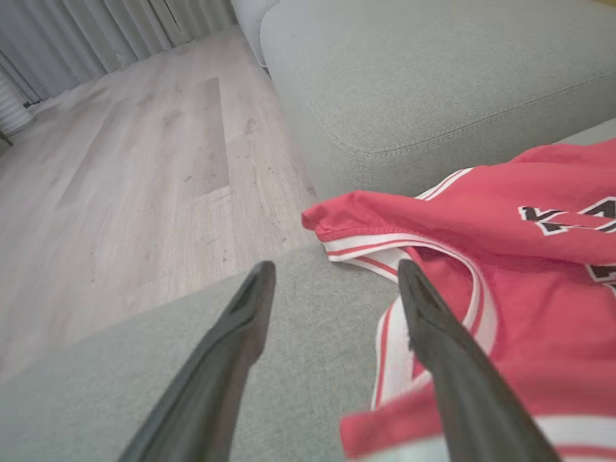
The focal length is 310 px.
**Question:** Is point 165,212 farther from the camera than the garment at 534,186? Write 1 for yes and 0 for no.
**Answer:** 1

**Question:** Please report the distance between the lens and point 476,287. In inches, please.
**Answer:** about 6.3 inches

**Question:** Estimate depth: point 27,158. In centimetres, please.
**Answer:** about 184.7 centimetres

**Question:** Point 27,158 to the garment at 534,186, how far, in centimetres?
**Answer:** about 241.3 centimetres

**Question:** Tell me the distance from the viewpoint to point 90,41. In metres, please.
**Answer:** about 2.718 metres

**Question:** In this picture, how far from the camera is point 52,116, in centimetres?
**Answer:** about 234.8 centimetres

